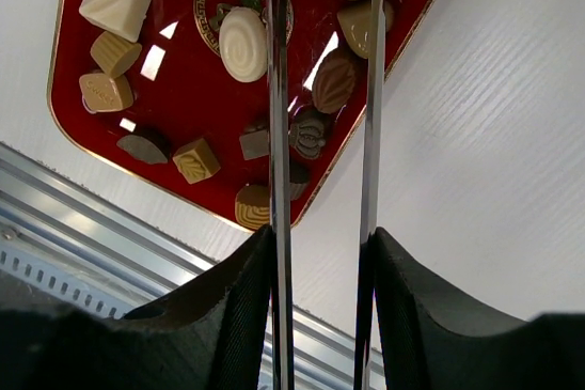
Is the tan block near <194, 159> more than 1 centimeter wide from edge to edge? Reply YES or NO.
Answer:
YES.
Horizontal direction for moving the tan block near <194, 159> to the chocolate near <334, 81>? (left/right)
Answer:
Right.
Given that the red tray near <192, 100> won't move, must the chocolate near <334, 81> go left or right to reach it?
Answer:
Left.
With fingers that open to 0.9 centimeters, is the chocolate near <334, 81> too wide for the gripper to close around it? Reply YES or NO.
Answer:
YES.
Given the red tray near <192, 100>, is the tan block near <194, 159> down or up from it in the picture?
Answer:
Down.
